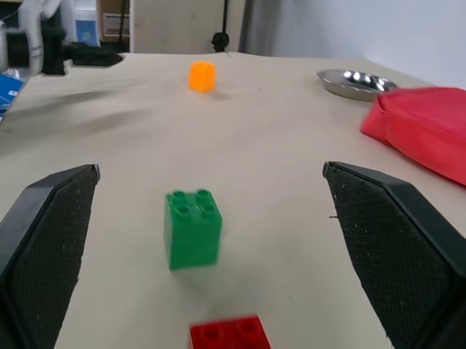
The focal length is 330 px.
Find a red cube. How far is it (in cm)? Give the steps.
Pixel: (230, 336)
Opposite edges: (189, 331), (265, 331)
Span in pixels = 265 - 189 = 76 px
Physical span ≈ 3.3 cm
Distance = focal length * physical span / span in pixels = 330 * 3.3 / 76 = 14.3 cm
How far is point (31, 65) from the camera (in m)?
0.39
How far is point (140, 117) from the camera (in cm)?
42.4
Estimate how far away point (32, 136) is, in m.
0.36
